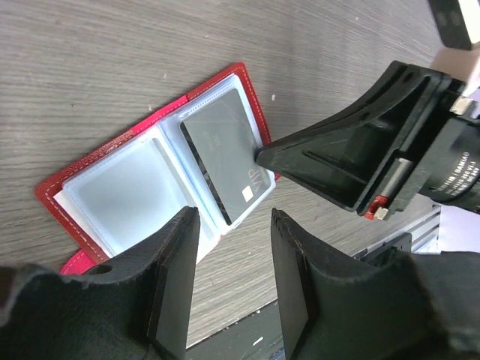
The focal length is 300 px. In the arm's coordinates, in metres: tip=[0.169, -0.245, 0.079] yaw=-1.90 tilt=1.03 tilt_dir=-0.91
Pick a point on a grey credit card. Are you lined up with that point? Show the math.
Grey credit card: pixel (217, 131)
Where the gripper would land if lowered straight down: (174, 204)
Error right in the image ≈ 0.031 m
Error up in the image ≈ 0.049 m
Image right, in the arm's axes = (cos(yaw), sin(yaw)) = (cos(-1.90), sin(-1.90)) = (-0.323, -0.946)
Image up, in the arm's axes = (-sin(yaw), cos(yaw)) = (0.946, -0.323)
Move = error right × image right + error up × image up = 0.031 × (-0.323, -0.946) + 0.049 × (0.946, -0.323) = (0.036, -0.045) m
Target = tip + move = (0.169, -0.245) + (0.036, -0.045) = (0.205, -0.290) m
Length of the move = √(0.036² + (-0.045)²) = 0.058 m
Lined up (within 0.02 m)? 0.058 ≥ 0.02, so no
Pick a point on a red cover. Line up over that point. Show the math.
Red cover: pixel (49, 187)
Where the gripper would land if lowered straight down: (174, 204)
Error right in the image ≈ -0.068 m
Error up in the image ≈ 0.015 m
Image right, in the arm's axes = (cos(yaw), sin(yaw)) = (cos(-1.90), sin(-1.90)) = (-0.323, -0.946)
Image up, in the arm's axes = (-sin(yaw), cos(yaw)) = (0.946, -0.323)
Move = error right × image right + error up × image up = -0.068 × (-0.323, -0.946) + 0.015 × (0.946, -0.323) = (0.036, 0.059) m
Target = tip + move = (0.169, -0.245) + (0.036, 0.059) = (0.205, -0.186) m
Length of the move = √(0.036² + 0.059²) = 0.069 m
Already lined up (within 0.02 m)? 0.069 ≥ 0.02, so no
